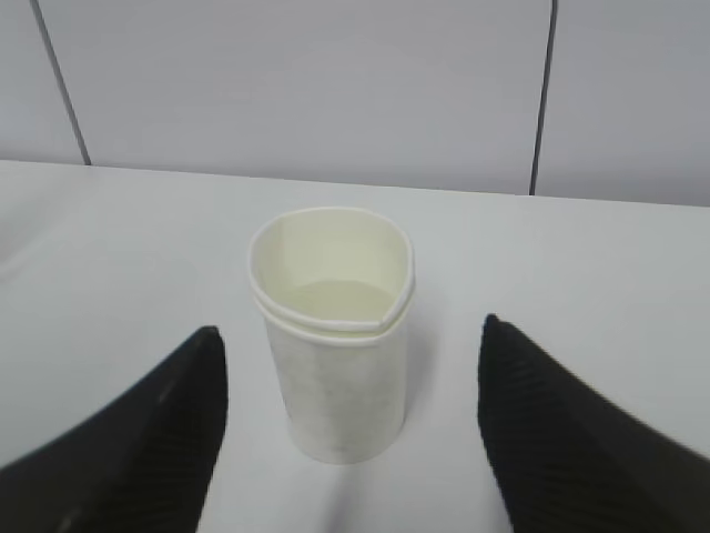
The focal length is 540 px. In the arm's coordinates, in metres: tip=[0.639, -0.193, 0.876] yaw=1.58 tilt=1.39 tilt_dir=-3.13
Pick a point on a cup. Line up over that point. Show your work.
Cup: at (333, 366)
Going straight down, the gripper lands: below the picture
Offset right in the picture ≈ -0.009 m
Offset up in the picture ≈ 0.048 m
Picture right, in the arm's axes = (cos(yaw), sin(yaw)) = (cos(1.58), sin(1.58)) = (-0.009, 1.000)
Picture up, in the arm's axes = (-sin(yaw), cos(yaw)) = (-1.000, -0.009)
Move = offset right * picture right + offset up * picture up = -0.009 * (-0.009, 1.000) + 0.048 * (-1.000, -0.009) = (-0.048, -0.009) m
Goal = tip + move = (0.639, -0.193) + (-0.048, -0.009) = (0.591, -0.202) m
Distance to move = sqrt((-0.048)^2 + (-0.009)^2) = 0.049 m
Lined up to begin with (within 0.02 m)? 0.049 >= 0.02, so no
